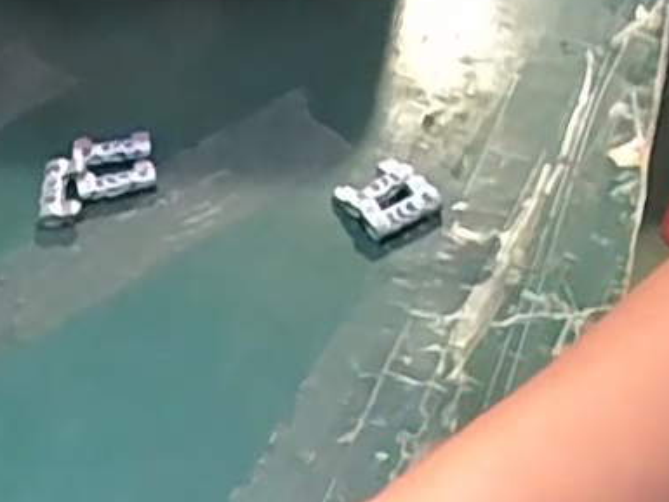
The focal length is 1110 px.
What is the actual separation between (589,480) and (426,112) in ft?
0.795

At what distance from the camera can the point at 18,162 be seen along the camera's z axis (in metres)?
0.430

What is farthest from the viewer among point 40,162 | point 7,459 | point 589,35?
point 589,35

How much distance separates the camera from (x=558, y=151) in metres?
0.443

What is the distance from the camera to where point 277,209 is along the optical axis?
41.5cm

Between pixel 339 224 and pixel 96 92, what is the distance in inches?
4.91

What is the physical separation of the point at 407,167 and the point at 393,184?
0.42 inches

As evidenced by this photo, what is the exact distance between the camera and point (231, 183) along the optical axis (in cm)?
42.5

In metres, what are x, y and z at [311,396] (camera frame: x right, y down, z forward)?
(-0.007, 0.047, 0.356)

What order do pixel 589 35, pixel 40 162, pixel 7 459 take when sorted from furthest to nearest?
pixel 589 35
pixel 40 162
pixel 7 459

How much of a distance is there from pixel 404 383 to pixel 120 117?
0.171 metres

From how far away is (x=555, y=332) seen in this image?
37.6cm

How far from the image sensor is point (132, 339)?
1.232ft

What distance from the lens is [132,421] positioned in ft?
1.159

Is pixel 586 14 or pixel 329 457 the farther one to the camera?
pixel 586 14

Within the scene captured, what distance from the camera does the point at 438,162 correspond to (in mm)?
435

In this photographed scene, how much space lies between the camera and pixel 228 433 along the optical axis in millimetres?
350

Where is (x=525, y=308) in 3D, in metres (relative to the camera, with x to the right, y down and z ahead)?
(0.066, 0.020, 0.383)

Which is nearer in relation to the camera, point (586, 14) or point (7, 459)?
point (7, 459)

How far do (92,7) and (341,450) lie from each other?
0.845 feet

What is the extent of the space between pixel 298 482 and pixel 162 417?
5.1 centimetres

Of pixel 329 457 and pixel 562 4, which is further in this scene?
pixel 562 4

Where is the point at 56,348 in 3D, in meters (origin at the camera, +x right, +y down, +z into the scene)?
(-0.094, 0.033, 0.371)
